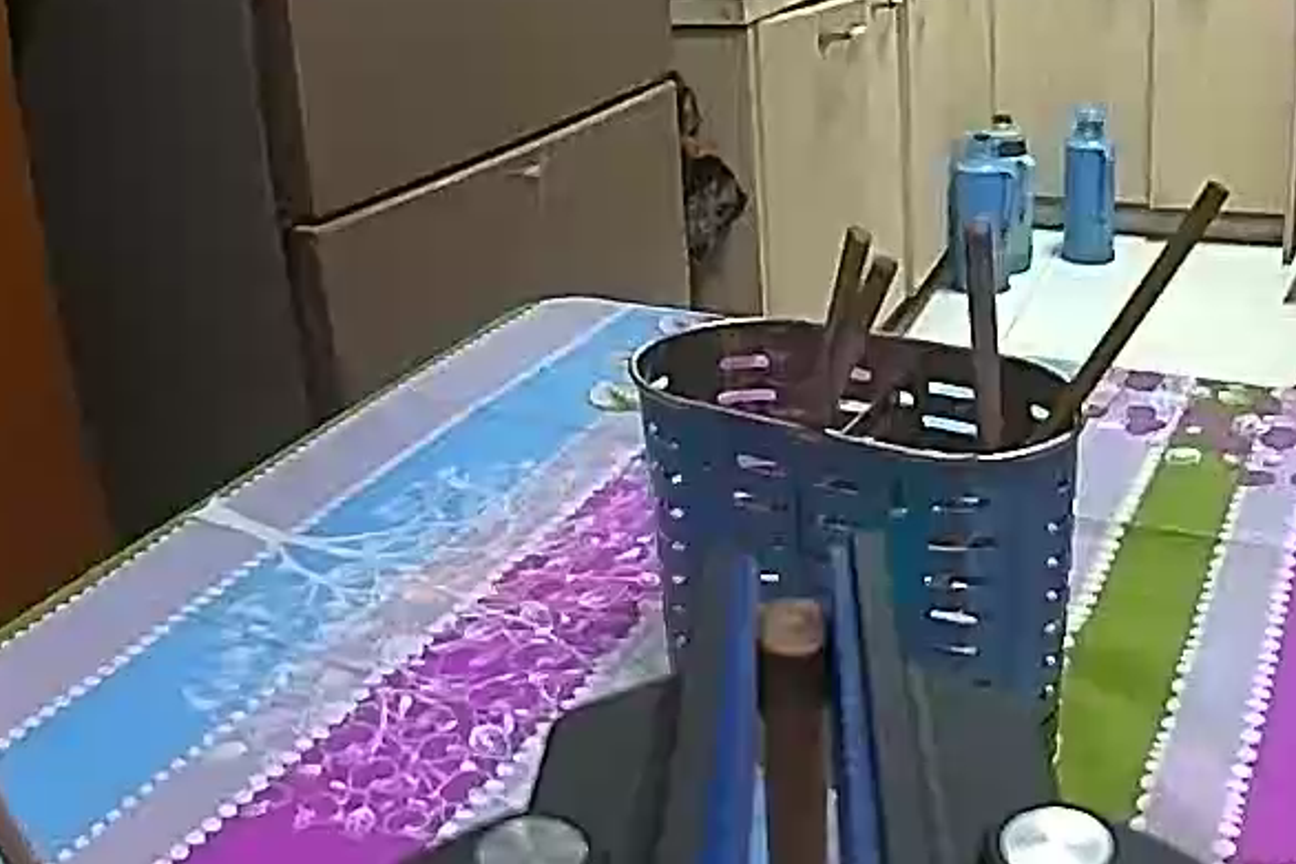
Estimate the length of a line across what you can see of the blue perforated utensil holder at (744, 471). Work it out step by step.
Physical size ≈ 13.8 cm
Edge pixels: (651, 469), (1070, 537)
Size in the image = √((1070 − 651)² + (537 − 469)²) = 424 px
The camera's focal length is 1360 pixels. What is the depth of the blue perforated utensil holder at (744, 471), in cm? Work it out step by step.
Depth = focal length × physical size ÷ size in the image = 1360 × 13.8 ÷ 424 = 44.3 cm
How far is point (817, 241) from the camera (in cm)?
220.7
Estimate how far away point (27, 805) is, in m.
0.430
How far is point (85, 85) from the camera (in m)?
1.087
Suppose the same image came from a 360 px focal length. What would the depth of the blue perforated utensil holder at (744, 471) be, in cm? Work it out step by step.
Depth = focal length × physical size ÷ size in the image = 360 × 13.8 ÷ 424 = 11.7 cm
